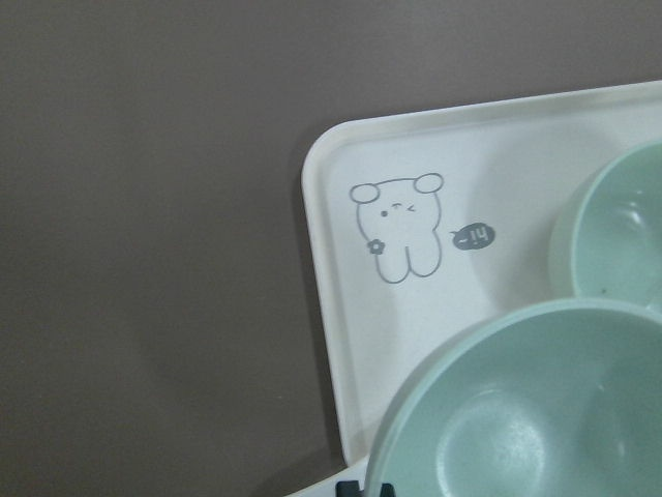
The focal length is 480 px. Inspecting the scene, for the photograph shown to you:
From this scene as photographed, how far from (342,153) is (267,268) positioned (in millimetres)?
82

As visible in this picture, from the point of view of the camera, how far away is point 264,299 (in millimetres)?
275

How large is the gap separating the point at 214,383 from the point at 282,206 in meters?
0.107

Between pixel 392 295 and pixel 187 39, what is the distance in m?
0.189

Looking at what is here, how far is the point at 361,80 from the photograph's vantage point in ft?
0.960

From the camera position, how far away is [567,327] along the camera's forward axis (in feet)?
0.609

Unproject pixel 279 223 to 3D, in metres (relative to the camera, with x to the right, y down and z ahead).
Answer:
(-0.030, -0.016, 0.278)

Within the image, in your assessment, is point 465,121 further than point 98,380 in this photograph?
Yes

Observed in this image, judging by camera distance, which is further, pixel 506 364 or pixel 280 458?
pixel 280 458

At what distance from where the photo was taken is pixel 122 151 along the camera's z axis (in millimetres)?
264

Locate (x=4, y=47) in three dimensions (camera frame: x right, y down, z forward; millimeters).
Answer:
(-176, -110, 257)

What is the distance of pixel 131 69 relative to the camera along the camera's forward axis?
26.8 cm

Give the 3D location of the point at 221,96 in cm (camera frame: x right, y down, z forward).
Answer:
(-6.3, -8.9, 27.6)

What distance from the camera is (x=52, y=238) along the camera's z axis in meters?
0.257

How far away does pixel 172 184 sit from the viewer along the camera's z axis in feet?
0.882

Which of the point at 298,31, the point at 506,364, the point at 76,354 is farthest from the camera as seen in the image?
the point at 298,31

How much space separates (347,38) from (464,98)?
82mm

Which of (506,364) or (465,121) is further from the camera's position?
(465,121)

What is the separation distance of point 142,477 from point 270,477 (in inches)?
2.73

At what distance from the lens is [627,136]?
1.048 feet

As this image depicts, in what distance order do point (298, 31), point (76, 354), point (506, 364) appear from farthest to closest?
point (298, 31)
point (76, 354)
point (506, 364)

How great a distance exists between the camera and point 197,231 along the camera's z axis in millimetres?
270

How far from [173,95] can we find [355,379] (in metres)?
0.193
